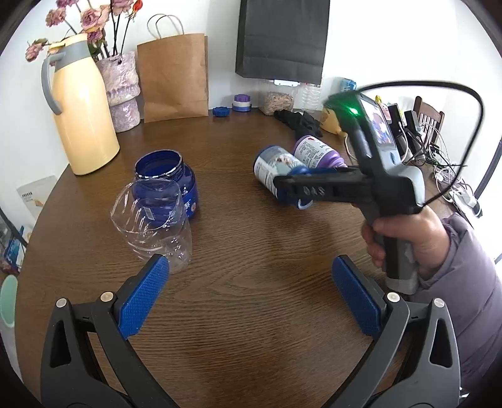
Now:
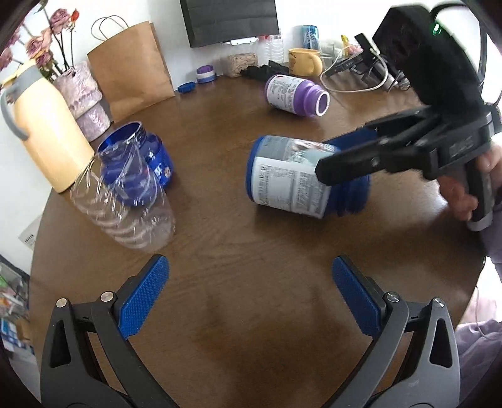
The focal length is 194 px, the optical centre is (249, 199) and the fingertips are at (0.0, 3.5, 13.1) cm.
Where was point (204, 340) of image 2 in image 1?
[196, 355]
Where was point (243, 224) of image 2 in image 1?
[249, 273]
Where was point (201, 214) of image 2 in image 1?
[215, 253]
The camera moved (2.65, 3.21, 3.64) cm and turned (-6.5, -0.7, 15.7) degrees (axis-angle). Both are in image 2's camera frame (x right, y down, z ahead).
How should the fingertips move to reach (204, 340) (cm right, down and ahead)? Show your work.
In image 1: (196, 355)
Lens distortion: too large to triangulate
Estimated depth ≈ 11.7 cm
Right of the camera ≈ -3.5 cm
Down from the camera ≈ 10.9 cm
From the fingertips = (right, down, depth) − fingertips = (-3.5, 10.9, 11.7) − (0.0, 3.5, 13.1) = (-3.5, 7.4, -1.4) cm
Would closing now pinch that exact spot? no
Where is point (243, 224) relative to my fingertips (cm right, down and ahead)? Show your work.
In image 1: (249, 273)
Lens distortion: small
With the camera's turn undone = (249, 273) rotated by (6.5, 0.7, -15.7) degrees = (268, 246)
Parallax in x = 268 − 243 = 25 px
Pixels from centre = 268 − 249 = 19 px
Depth = (focal length × move right − pixels from centre × move ahead) ÷ parallax = (194 × 2.65 − 19 × 3.64) ÷ 25 = (514.1 − 69.16) ÷ 25 = 444.94 ÷ 25 = 17.8 cm
Right of the camera = (x − centre x) × depth ÷ focal length = (243 − 249) × 17.8 ÷ 194 = -0.6 cm
Down from the camera = (y − centre y) × depth ÷ focal length = (224 − 199) × 17.8 ÷ 194 = 2.3 cm
From the fingertips = (right, down, depth) − fingertips = (-0.6, 2.3, 17.8) − (0.0, 3.5, 13.1) = (-0.6, -1.2, 4.7) cm
Would closing now pinch that exact spot? no
